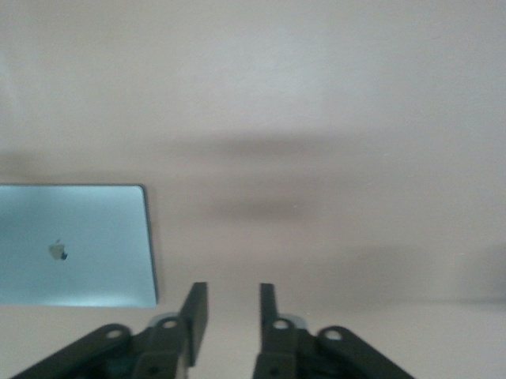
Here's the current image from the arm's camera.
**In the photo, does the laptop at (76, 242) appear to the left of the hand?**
Yes.

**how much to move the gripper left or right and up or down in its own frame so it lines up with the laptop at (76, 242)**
Move 267 millimetres to the left and 58 millimetres down.

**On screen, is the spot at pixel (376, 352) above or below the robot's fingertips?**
In the shot, the spot at pixel (376, 352) is below the robot's fingertips.

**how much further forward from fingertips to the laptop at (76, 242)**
Roughly 312 millimetres ahead of the tips.

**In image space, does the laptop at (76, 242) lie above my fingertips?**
Yes.

